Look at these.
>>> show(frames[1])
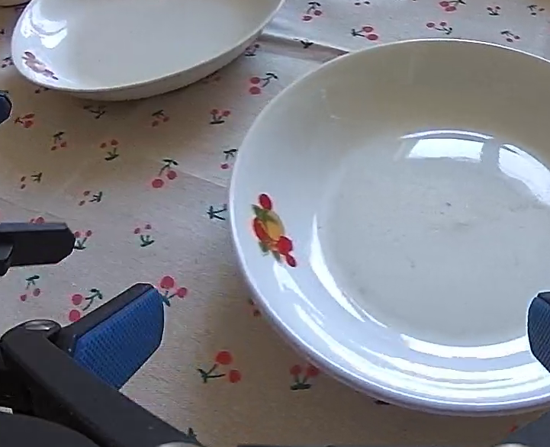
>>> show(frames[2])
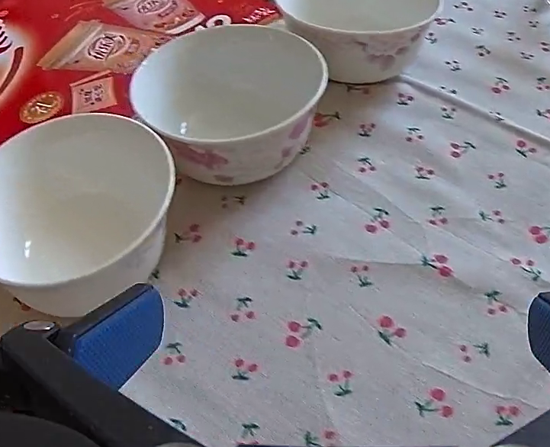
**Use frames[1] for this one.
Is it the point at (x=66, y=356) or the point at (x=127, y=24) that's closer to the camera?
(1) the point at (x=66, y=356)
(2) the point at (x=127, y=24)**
1

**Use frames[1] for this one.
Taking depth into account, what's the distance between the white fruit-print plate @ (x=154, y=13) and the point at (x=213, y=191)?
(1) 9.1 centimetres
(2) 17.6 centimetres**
2

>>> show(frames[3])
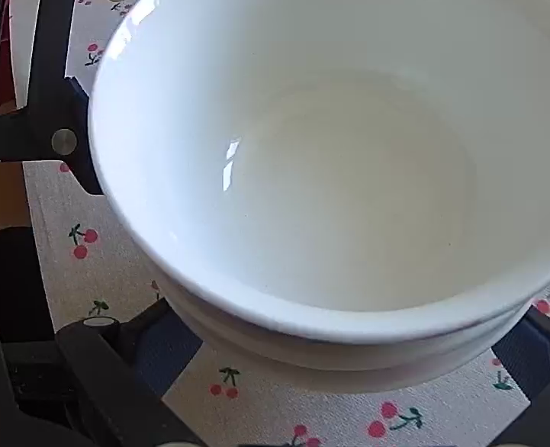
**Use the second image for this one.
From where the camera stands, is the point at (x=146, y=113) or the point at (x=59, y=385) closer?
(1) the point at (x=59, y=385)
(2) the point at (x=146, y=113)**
1

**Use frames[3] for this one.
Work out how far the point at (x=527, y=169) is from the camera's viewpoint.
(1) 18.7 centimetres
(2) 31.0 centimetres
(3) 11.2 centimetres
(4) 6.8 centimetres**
3

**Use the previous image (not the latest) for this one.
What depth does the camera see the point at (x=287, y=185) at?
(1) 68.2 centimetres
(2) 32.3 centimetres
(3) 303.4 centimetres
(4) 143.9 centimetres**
2

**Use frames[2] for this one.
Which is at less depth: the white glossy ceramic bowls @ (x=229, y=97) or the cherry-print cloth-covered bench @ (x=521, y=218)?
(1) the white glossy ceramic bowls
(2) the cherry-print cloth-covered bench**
2

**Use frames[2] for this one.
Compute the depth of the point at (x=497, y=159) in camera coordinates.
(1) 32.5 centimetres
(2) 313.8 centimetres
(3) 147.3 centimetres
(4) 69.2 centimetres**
1

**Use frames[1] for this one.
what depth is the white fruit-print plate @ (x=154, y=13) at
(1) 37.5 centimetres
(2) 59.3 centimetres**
1

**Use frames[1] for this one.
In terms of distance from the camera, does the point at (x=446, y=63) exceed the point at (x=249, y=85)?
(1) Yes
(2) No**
2

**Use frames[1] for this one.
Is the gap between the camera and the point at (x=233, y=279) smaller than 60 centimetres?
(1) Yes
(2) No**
1

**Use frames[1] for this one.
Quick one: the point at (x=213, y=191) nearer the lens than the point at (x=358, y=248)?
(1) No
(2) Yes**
1

